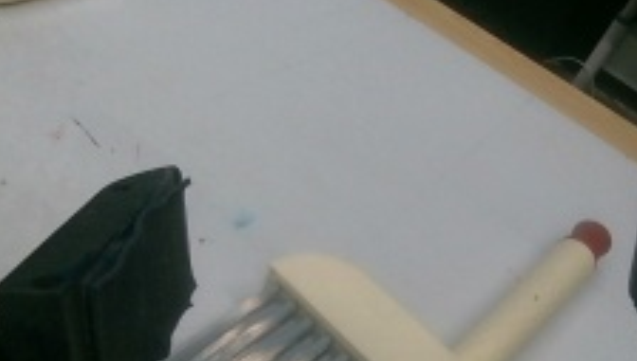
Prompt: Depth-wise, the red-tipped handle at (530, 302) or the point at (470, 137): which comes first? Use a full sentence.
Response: Comparing how far the red-tipped handle at (530, 302) and the point at (470, 137) are from the camera, the nearer is the red-tipped handle at (530, 302).

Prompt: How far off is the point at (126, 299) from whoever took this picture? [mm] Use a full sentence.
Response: The point at (126, 299) lies at roughly 77 mm from the camera.

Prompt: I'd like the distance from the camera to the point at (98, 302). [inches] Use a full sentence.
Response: The z-distance from the camera to the point at (98, 302) is 2.7 in.

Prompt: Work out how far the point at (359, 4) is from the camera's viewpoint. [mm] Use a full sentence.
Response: From where the picture was taken, the point at (359, 4) is about 483 mm away.

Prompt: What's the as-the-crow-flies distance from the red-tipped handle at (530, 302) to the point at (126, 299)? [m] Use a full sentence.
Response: The point at (126, 299) lies at a distance from the red-tipped handle at (530, 302) of about 0.226 m.

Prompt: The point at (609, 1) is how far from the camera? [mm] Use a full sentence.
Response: The camera sees the point at (609, 1) at a depth of 1595 mm.

